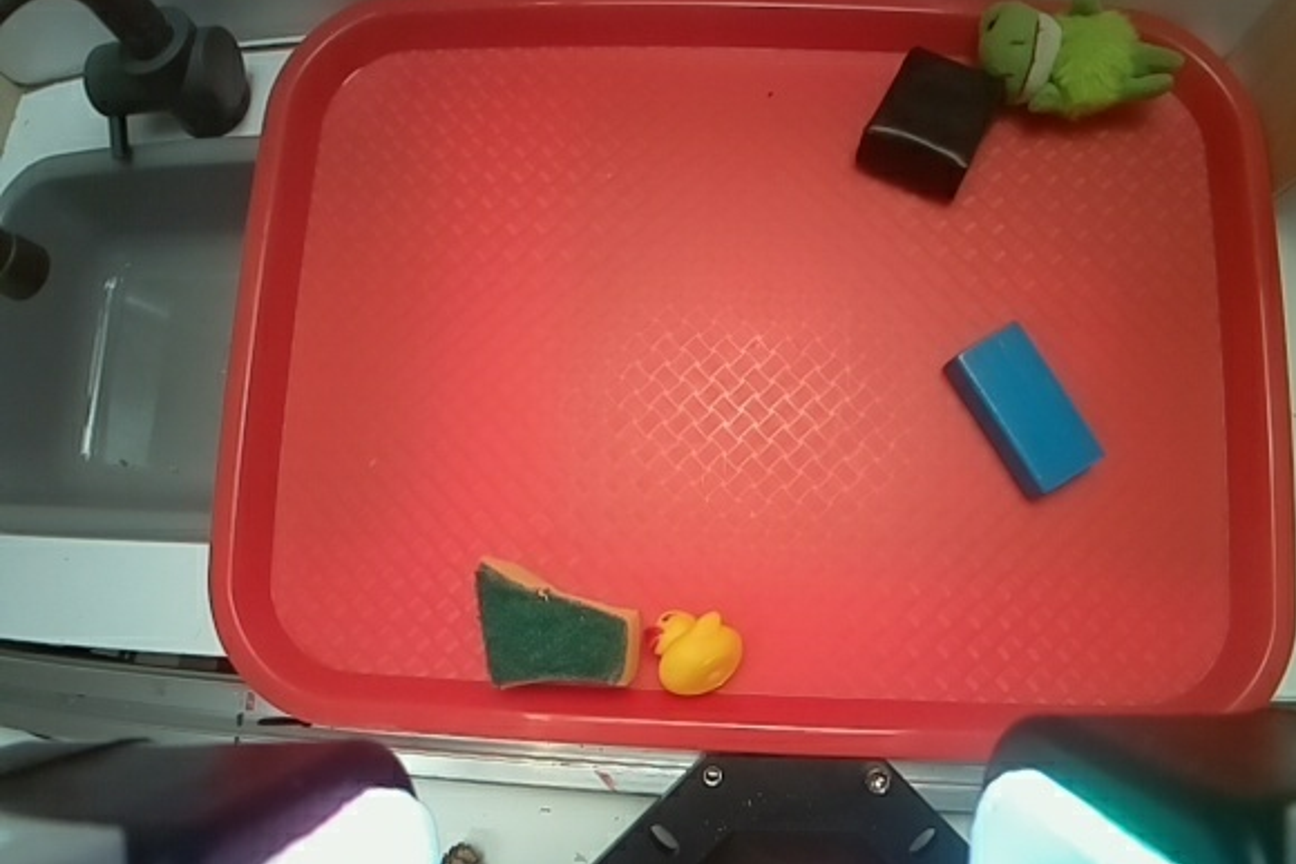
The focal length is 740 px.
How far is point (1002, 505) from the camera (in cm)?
28.1
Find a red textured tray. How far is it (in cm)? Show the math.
Location: (336, 242)
Opposite edges: (234, 350), (1286, 389)
Size in the image = √((1286 − 234)² + (389 − 350)²) = 1053 px
Physical size ≈ 41.1 cm
Depth = focal length × physical size ÷ size in the image = 740 × 41.1 ÷ 1053 = 28.9 cm
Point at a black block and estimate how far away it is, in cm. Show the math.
Location: (930, 123)
Opposite edges: (896, 186), (963, 65)
Size in the image = √((963 − 896)² + (186 − 65)²) = 138 px
Physical size ≈ 5.3 cm
Depth = focal length × physical size ÷ size in the image = 740 × 5.3 ÷ 138 = 28.4 cm
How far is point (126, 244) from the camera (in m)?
0.318
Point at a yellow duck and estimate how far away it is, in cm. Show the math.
Location: (696, 653)
Opposite edges: (653, 653), (742, 653)
Size in the image = 742 − 653 = 89 px
Physical size ≈ 3.2 cm
Depth = focal length × physical size ÷ size in the image = 740 × 3.2 ÷ 89 = 26.6 cm
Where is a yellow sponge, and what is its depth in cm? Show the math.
Location: (555, 630)
Opposite edges: (481, 624), (640, 624)
Size in the image = 640 − 481 = 159 px
Physical size ≈ 5.6 cm
Depth = focal length × physical size ÷ size in the image = 740 × 5.6 ÷ 159 = 26.1 cm
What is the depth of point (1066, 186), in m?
0.291
